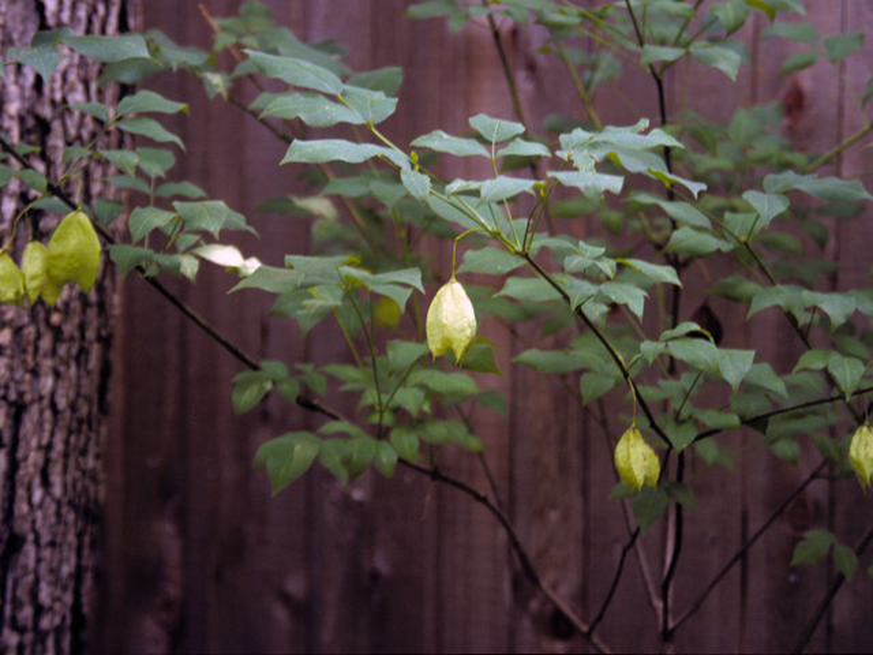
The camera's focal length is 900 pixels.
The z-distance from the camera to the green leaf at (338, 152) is 50.4 centimeters.
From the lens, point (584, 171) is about 49.9 centimeters away.
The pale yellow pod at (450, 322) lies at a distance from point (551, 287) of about 8.9 centimeters.
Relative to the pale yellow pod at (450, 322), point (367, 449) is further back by 14.9 centimeters.
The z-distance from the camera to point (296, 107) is 52.9 centimeters.
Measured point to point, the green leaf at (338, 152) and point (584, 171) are 13.8 centimeters apart.
